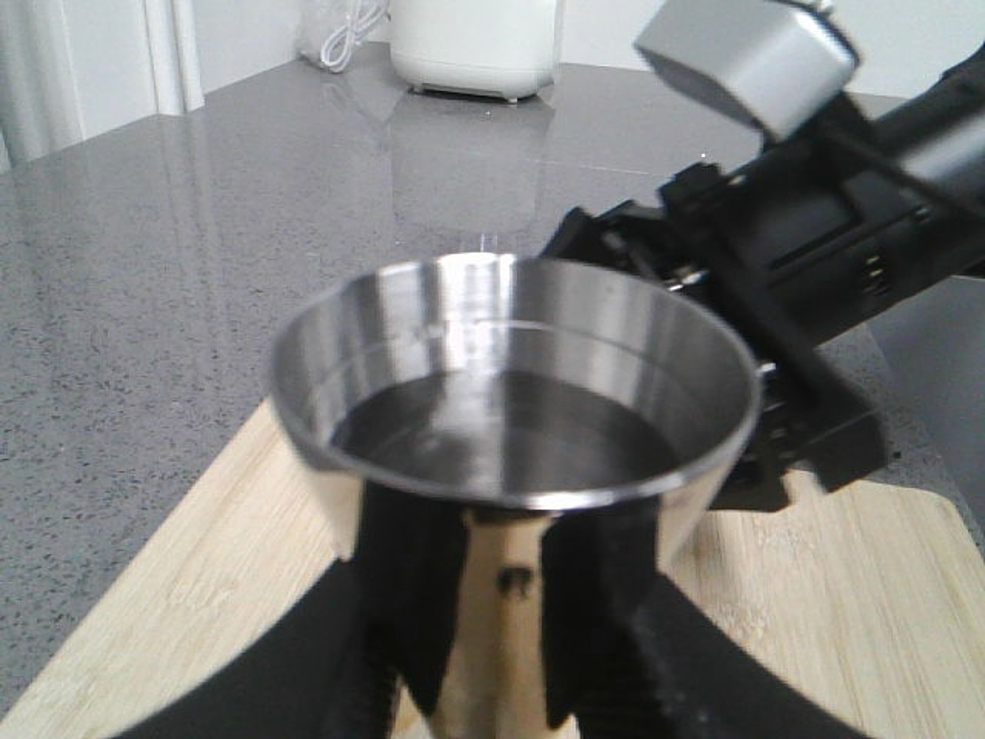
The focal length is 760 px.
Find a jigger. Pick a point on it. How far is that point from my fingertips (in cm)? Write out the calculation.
Where the fingertips would meet: at (490, 554), depth ≈ 11.6 cm
Jigger: at (534, 422), depth ≈ 9.7 cm
Ahead = object depth - fingertip depth = 9.7 - 11.6 = -1.9 cm
Right of the fingertips ≈ 0.6 cm
Down from the fingertips ≈ -2.2 cm
Straight-line distance = √(ahead² + right² + down²) = √((-1.9)² + 0.6² + (-2.2)²) = 3.0 cm
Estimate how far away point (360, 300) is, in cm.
8.6
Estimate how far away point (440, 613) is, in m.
0.068
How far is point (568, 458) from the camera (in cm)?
9.5
